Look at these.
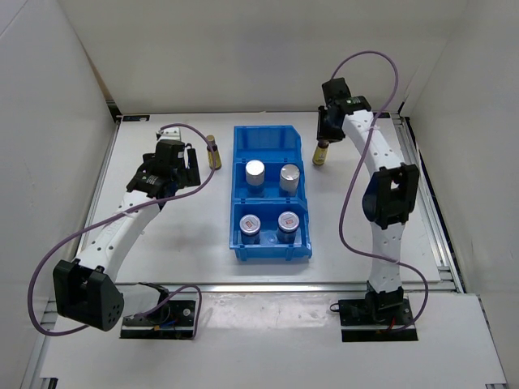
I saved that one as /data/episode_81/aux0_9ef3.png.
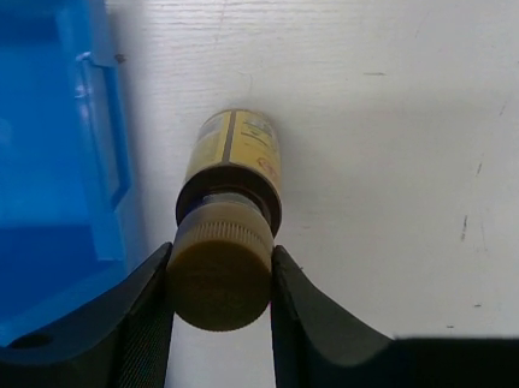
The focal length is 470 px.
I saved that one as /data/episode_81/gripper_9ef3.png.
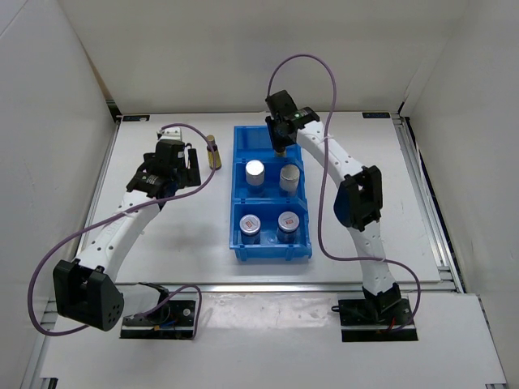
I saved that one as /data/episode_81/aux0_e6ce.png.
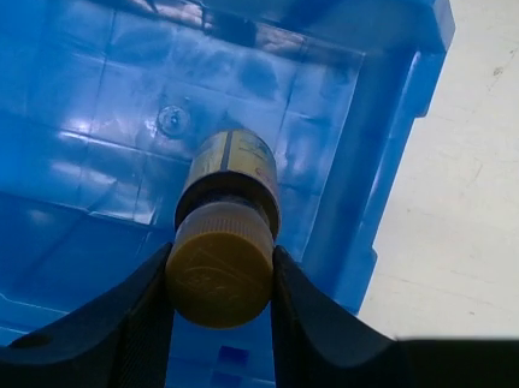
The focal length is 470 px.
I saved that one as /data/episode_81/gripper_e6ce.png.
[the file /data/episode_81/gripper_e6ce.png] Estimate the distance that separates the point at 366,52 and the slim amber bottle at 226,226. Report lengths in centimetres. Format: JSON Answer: {"estimate_cm": 17.0}
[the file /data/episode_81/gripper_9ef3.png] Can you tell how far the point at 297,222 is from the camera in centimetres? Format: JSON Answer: {"estimate_cm": 29.3}
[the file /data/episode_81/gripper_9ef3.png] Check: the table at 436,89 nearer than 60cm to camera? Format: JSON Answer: {"estimate": true}
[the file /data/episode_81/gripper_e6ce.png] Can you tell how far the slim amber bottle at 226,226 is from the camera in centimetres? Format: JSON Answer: {"estimate_cm": 12.1}
